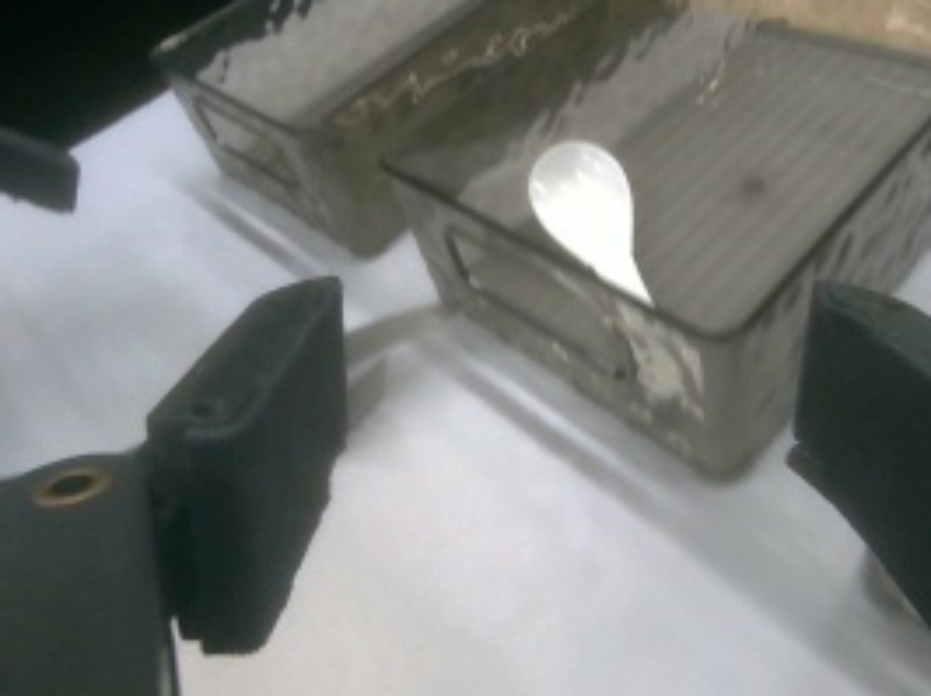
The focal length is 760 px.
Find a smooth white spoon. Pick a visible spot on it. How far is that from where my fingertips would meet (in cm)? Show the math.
Where the fingertips would meet: pixel (563, 321), depth ≈ 11.2 cm
Smooth white spoon: pixel (579, 180), depth ≈ 33.0 cm
Forward = object depth - fingertip depth = 33.0 - 11.2 = 21.8 cm
Right of the fingertips ≈ 2.4 cm
Down from the fingertips ≈ -4.8 cm
Total distance = sqrt(forward^2 + right^2 + down^2) = sqrt(21.8^2 + 2.4^2 + (-4.8)^2) = 22.5 cm
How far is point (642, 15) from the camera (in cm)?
35.0
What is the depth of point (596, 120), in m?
0.359
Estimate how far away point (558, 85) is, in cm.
33.0
